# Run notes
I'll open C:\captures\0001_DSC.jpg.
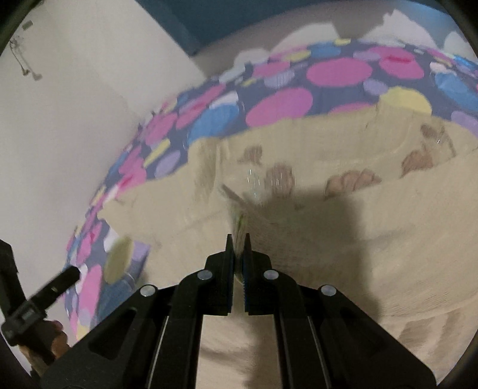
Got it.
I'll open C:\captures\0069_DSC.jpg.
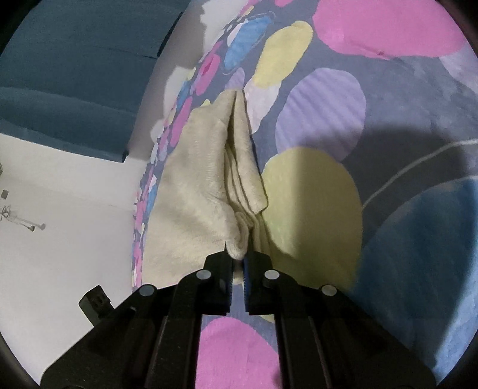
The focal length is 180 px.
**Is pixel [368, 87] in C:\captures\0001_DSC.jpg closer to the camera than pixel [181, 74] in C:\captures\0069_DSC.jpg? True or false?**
true

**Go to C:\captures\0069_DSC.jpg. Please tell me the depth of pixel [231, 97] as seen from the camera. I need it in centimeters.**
18.7 centimetres

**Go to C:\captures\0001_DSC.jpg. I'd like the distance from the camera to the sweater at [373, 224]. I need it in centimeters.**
11.6 centimetres

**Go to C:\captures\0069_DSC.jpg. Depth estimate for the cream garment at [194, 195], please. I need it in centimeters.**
16.0 centimetres

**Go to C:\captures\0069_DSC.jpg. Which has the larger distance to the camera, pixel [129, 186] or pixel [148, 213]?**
pixel [129, 186]

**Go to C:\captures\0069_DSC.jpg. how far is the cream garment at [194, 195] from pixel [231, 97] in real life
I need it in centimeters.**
11.7 centimetres

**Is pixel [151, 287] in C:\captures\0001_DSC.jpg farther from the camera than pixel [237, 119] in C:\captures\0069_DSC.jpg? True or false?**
false

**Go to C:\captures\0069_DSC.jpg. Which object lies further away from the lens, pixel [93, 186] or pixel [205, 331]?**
pixel [93, 186]

